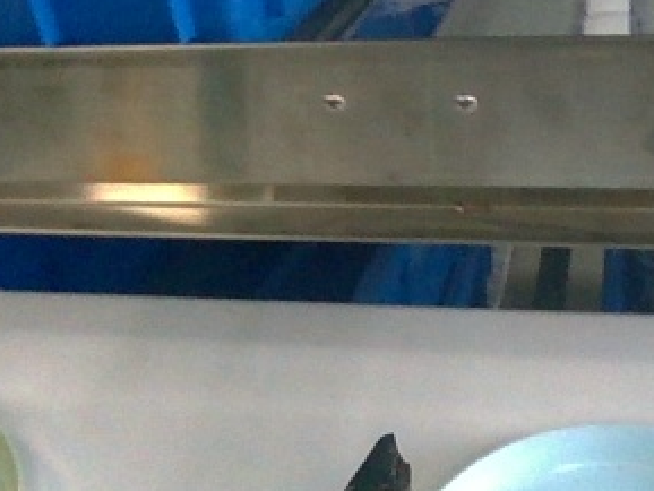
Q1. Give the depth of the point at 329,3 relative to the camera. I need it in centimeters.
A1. 46.3

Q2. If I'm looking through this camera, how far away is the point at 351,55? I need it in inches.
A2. 14.8

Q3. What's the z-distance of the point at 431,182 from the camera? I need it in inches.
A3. 15.9

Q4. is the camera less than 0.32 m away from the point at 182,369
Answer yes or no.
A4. no

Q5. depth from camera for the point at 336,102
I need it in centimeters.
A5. 39.4

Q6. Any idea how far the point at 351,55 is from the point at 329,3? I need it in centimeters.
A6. 9.8

